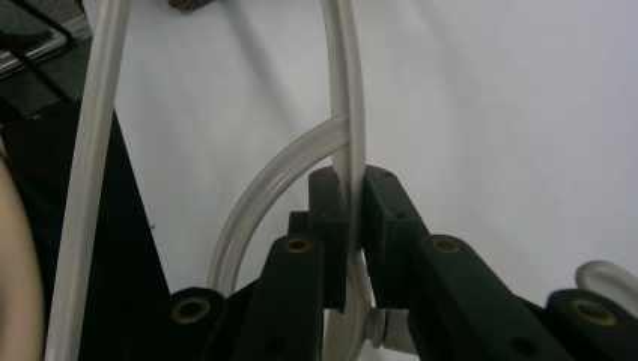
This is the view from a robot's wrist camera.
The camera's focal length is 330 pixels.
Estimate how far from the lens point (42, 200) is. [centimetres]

26.0 cm.

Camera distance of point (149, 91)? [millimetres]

228 mm.

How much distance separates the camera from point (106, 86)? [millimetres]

100 mm.

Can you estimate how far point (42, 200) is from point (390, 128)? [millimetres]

276 mm.

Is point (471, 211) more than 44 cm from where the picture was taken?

Nope.

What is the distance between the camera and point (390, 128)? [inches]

8.1 in.

